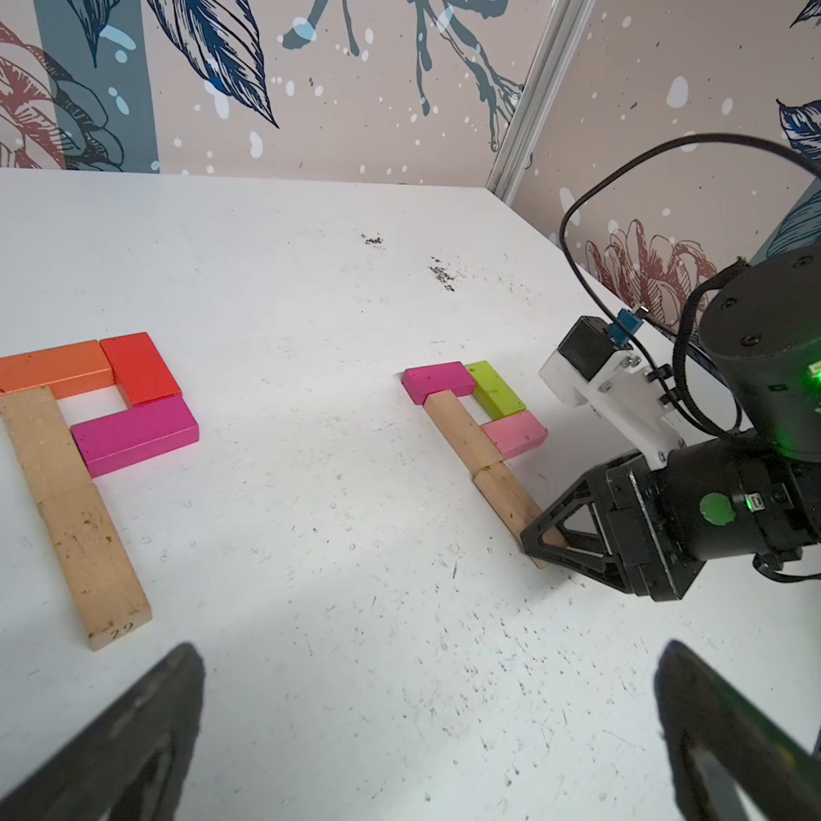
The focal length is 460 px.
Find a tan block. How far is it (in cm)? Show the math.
Position in the image: (111, 603)
Opposite edges: (67, 491), (123, 634)
Size in the image = √((123 − 67)² + (634 − 491)²) = 154 px
True size ≈ 7.7 cm
Depth = focal length × true size ÷ size in the image = 460 × 7.7 ÷ 154 = 23.0 cm
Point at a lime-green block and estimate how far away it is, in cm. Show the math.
Position in the image: (494, 395)
Opposite edges: (468, 365), (511, 415)
Size in the image = √((511 − 468)² + (415 − 365)²) = 66 px
True size ≈ 5.9 cm
Depth = focal length × true size ÷ size in the image = 460 × 5.9 ÷ 66 = 41.1 cm
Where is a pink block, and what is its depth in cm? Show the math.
Position in the image: (152, 429)
Opposite edges: (128, 409), (145, 458)
Size in the image = √((145 − 128)² + (458 − 409)²) = 52 px
True size ≈ 3.1 cm
Depth = focal length × true size ÷ size in the image = 460 × 3.1 ÷ 52 = 27.4 cm
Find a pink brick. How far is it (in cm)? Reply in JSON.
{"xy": [426, 380], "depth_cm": 39.0}
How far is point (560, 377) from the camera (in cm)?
29.3
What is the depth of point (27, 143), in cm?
44.9
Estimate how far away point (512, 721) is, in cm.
24.7
